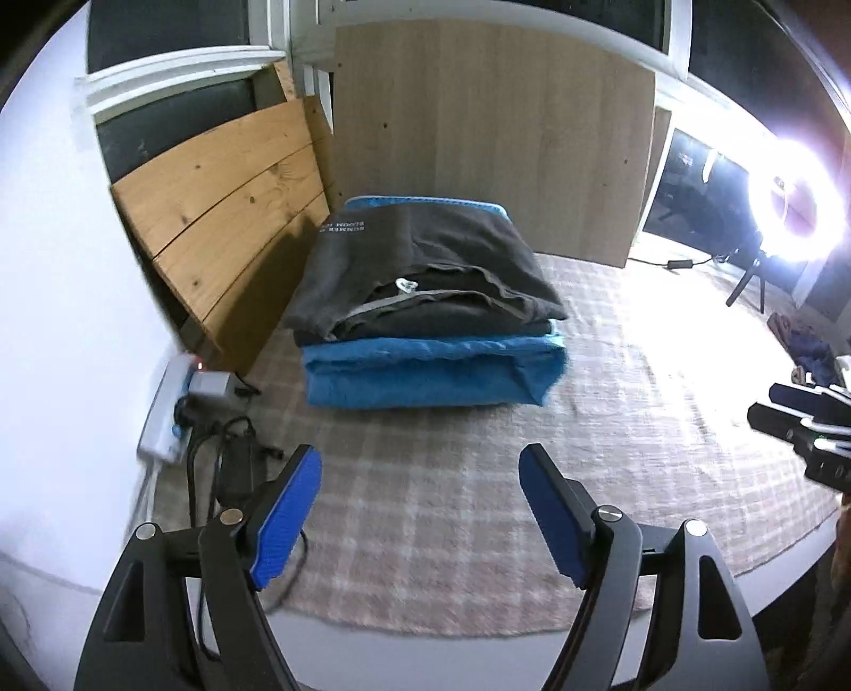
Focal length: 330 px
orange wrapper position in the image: Not in view
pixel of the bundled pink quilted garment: Bundled pink quilted garment not visible
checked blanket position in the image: 425,505
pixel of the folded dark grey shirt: 425,266
